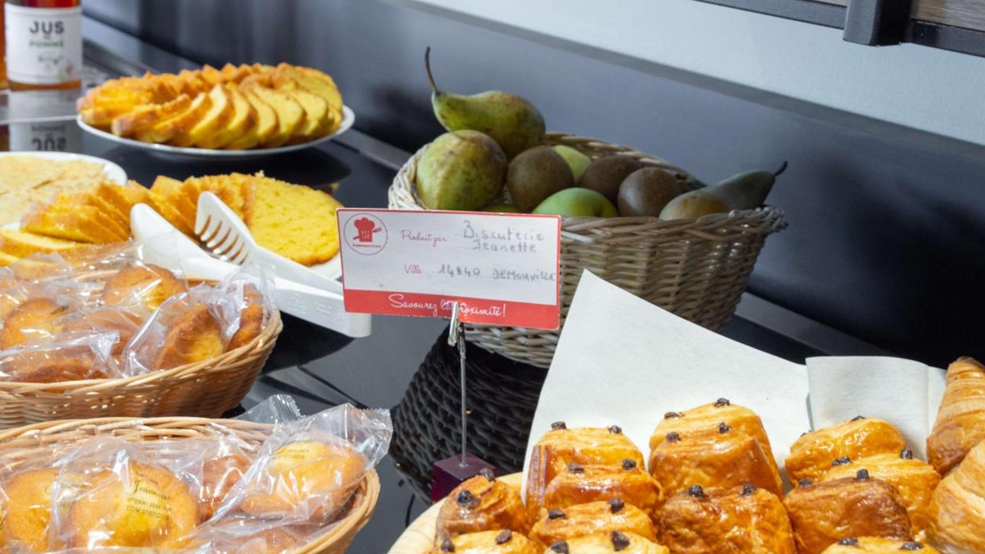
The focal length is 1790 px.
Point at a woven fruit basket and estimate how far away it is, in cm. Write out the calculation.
Position in the image: (635, 256)
Edge pixels: (392, 207), (786, 225)
Size in the image = sqrt((786 - 392)^2 + (225 - 207)^2) = 394 px
Real size: about 24.7 cm
Depth = focal length * real size / size in the image = 1790 * 24.7 / 394 = 112.2 cm
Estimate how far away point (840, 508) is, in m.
0.891
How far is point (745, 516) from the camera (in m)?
0.885
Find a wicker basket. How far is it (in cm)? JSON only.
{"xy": [89, 396], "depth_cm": 103.1}
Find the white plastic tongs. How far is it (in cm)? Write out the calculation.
Position in the image: (218, 268)
Edge pixels: (129, 219), (370, 327)
Size in the image = sqrt((370 - 129)^2 + (327 - 219)^2) = 264 px
Real size: about 18.3 cm
Depth = focal length * real size / size in the image = 1790 * 18.3 / 264 = 124.1 cm
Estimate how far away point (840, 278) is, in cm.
124.8
